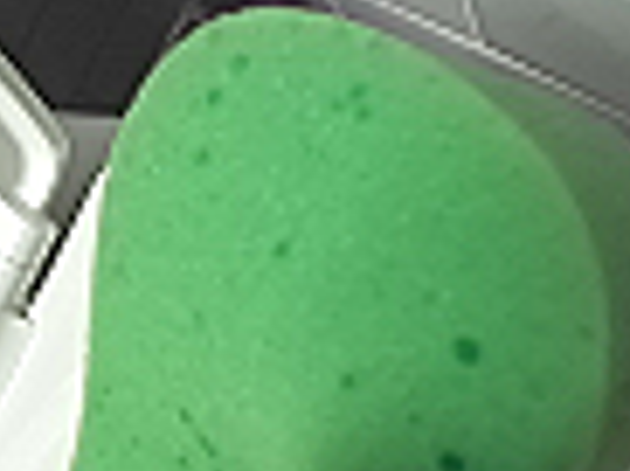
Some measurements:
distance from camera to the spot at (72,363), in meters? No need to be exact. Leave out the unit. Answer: 0.24
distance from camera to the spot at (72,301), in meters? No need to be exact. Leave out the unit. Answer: 0.24
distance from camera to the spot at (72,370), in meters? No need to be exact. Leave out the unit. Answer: 0.24
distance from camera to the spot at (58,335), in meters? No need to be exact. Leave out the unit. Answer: 0.24
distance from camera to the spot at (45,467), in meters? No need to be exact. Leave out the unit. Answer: 0.24
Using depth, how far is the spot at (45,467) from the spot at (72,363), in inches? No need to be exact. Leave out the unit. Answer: 2
